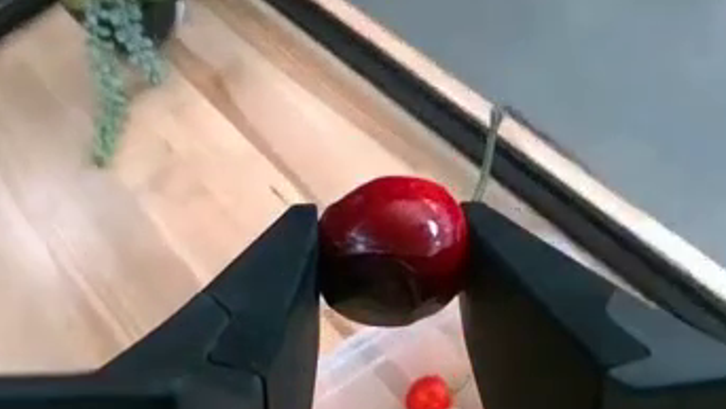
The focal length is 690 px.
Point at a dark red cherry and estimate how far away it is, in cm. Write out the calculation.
Location: (390, 244)
Edges: (394, 176), (394, 325)
Apparent span = 325 - 176 = 149 px
Physical span ~ 2.1 cm
Depth = focal length * physical span / apparent span = 690 * 2.1 / 149 = 9.7 cm
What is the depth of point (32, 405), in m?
0.035
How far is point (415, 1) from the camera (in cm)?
176.0
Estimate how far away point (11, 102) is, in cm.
57.4
